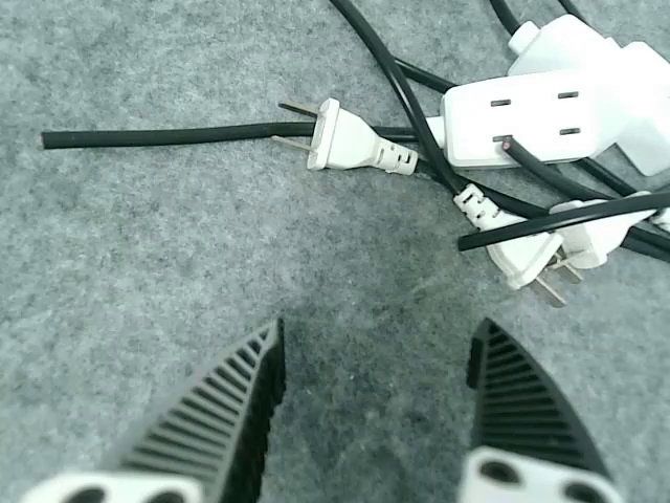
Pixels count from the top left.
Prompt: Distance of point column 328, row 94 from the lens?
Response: 18.2 cm.

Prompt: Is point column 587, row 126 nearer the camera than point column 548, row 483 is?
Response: No.

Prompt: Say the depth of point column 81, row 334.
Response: 14.1 cm.

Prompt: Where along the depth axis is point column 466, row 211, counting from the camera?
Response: 17.9 cm.

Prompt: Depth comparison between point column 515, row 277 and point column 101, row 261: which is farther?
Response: Point column 515, row 277.

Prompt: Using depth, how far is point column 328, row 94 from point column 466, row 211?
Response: 6.9 cm.

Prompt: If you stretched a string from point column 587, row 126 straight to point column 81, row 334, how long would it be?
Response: 18.2 cm.

